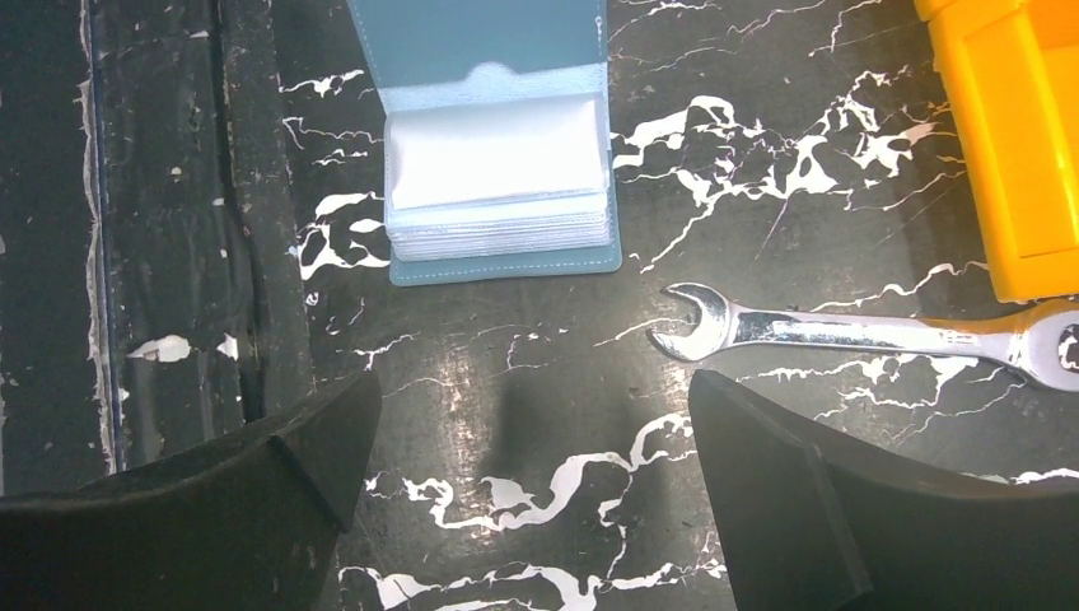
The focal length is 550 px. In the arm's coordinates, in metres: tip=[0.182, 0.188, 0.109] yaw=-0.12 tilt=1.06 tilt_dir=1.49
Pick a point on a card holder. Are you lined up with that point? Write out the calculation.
Card holder: at (490, 140)
Going straight down, the gripper lands at: (536, 391)
Error right in the picture ≈ -0.017 m
Error up in the picture ≈ 0.108 m
Picture right, in the arm's axes = (cos(yaw), sin(yaw)) = (cos(-0.12), sin(-0.12)) = (0.993, -0.120)
Picture up, in the arm's axes = (-sin(yaw), cos(yaw)) = (0.120, 0.993)
Move = error right * picture right + error up * picture up = -0.017 * (0.993, -0.120) + 0.108 * (0.120, 0.993) = (-0.004, 0.109) m
New position = tip + move = (0.182, 0.188) + (-0.004, 0.109) = (0.178, 0.297) m
Distance to move = sqrt((-0.004)^2 + 0.109^2) = 0.109 m
Lined up (within 0.02 m)? 0.109 >= 0.02, so no
